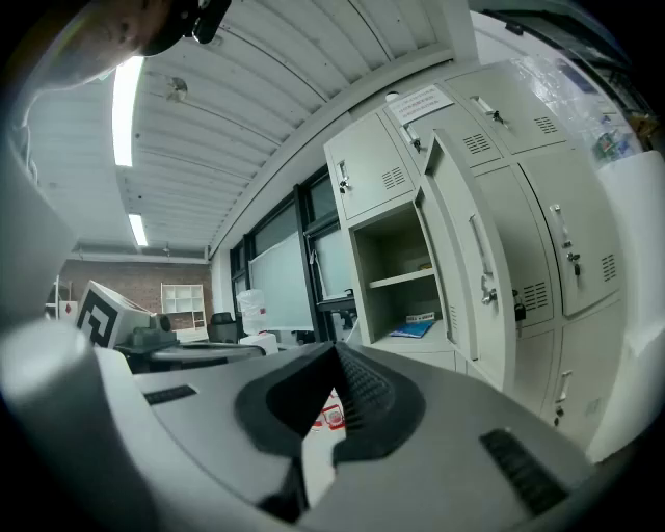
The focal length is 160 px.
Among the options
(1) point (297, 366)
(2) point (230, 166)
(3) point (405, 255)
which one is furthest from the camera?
(2) point (230, 166)

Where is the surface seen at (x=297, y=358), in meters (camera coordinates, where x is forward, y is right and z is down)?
(0.081, -0.021, 0.053)

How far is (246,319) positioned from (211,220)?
2.437 metres

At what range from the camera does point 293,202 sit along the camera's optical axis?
2077 millimetres

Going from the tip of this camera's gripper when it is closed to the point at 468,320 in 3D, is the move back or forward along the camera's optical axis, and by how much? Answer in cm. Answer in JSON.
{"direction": "forward", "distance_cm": 13.4}

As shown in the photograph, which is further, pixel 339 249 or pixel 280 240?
pixel 280 240

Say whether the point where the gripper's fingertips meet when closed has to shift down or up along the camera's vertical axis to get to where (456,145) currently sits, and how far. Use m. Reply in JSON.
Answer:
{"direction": "up", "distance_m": 0.242}

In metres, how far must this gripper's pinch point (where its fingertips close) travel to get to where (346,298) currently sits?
1.314

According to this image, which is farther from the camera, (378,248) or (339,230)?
(339,230)

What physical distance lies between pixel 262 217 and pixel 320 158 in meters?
1.474

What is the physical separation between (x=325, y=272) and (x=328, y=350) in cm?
155.9

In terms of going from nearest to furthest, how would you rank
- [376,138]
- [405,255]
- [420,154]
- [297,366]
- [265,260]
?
[297,366]
[420,154]
[376,138]
[405,255]
[265,260]

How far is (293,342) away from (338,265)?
1.329m

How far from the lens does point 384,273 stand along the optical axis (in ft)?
2.743

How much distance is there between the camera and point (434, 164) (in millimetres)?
255

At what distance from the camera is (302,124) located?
4.537 feet

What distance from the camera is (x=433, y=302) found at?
73.1 cm

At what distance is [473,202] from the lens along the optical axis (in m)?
0.172

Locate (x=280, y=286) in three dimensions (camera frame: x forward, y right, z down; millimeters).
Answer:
(2113, -770, 279)

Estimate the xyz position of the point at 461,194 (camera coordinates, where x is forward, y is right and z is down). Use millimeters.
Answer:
(205, 208, -118)

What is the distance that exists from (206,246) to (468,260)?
16.189ft

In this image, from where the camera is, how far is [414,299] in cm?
79.6

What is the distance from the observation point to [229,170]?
5.554 feet

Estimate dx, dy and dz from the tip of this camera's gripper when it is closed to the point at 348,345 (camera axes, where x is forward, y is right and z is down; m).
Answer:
(-0.002, 0.016, 0.003)

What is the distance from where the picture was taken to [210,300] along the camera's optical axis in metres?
3.392

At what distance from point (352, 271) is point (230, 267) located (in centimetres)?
370.3

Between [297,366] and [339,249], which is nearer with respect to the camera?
[297,366]
